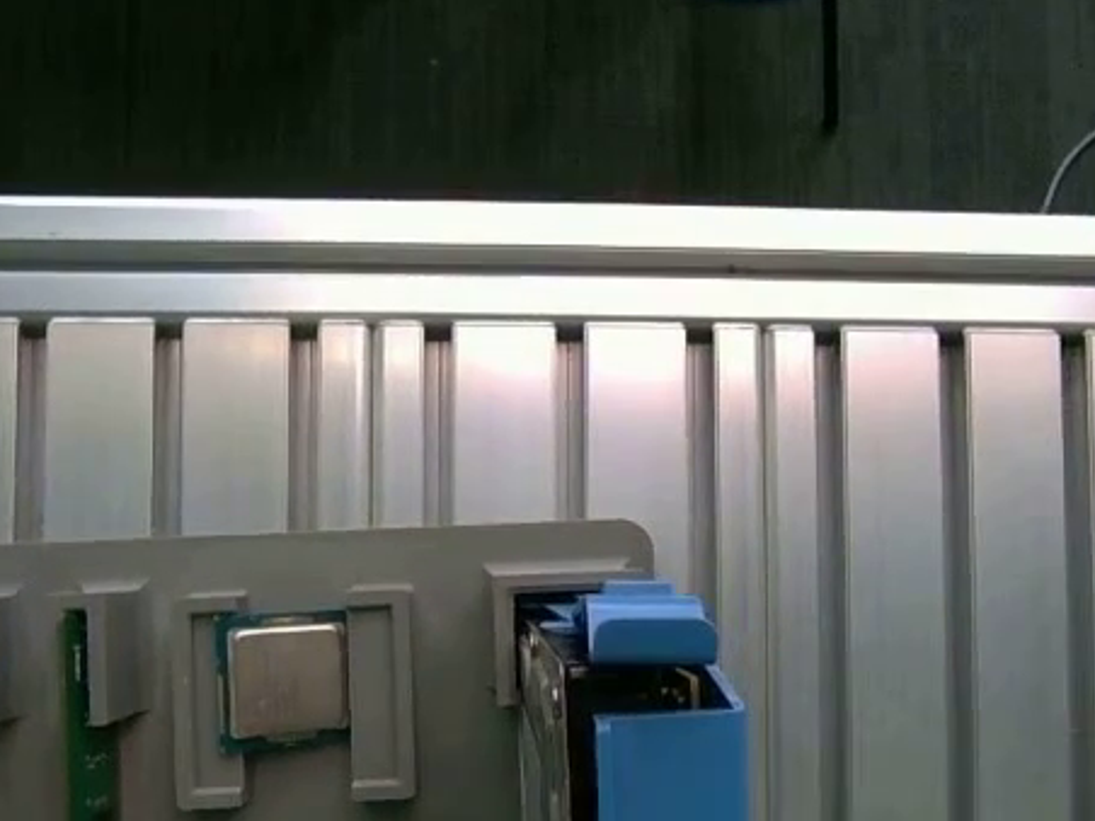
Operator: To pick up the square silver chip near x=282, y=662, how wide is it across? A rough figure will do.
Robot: About 3 centimeters, judging by the image.
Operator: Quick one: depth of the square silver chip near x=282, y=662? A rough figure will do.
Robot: Estimated at 26 centimeters.
